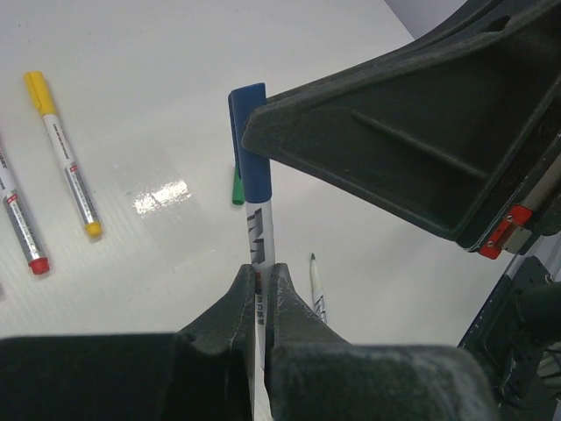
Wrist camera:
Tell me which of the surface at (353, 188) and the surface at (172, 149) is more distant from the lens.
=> The surface at (172, 149)
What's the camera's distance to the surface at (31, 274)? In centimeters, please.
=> 21.4 centimetres
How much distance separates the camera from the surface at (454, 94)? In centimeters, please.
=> 10.6 centimetres
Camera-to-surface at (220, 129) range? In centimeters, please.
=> 32.7 centimetres
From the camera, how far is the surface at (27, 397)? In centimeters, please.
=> 3.1 centimetres
